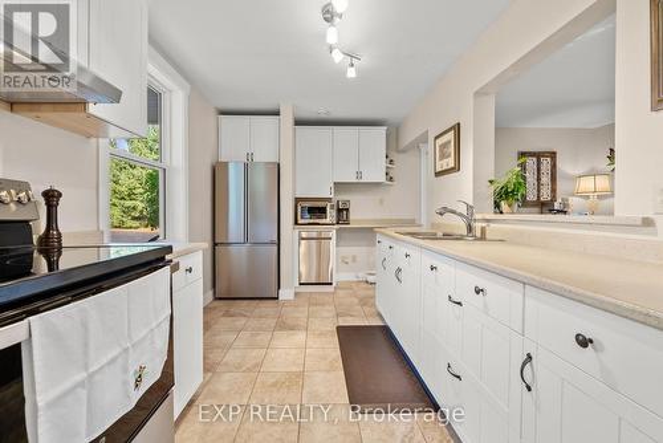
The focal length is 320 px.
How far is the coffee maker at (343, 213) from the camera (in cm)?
492.2
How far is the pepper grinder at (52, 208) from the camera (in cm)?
131.4
